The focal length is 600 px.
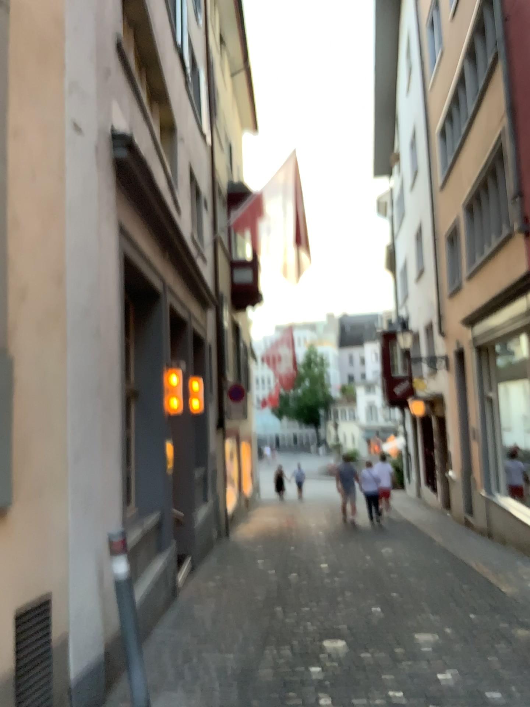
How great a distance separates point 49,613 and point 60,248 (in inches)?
76.4

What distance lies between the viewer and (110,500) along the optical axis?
409 centimetres

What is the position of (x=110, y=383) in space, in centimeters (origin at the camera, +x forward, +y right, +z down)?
(425, -109, 27)

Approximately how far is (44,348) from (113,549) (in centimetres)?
132

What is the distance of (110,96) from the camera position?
4.38 meters

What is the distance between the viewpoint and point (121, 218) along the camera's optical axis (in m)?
4.78

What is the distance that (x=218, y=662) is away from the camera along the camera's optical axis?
4109 millimetres

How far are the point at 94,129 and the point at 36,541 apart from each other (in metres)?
2.58

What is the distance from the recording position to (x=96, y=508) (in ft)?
12.3

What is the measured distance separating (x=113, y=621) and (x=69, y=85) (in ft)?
10.5

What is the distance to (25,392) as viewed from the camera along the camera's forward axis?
291 centimetres

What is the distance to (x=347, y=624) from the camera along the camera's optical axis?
4.56m

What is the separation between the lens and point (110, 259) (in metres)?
4.34

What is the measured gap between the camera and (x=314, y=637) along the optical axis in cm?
437

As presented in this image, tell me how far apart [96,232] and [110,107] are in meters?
1.06

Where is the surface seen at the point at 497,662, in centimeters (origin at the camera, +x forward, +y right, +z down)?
(382, 149, 203)

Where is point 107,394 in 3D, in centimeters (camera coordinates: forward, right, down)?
(417, -109, 34)
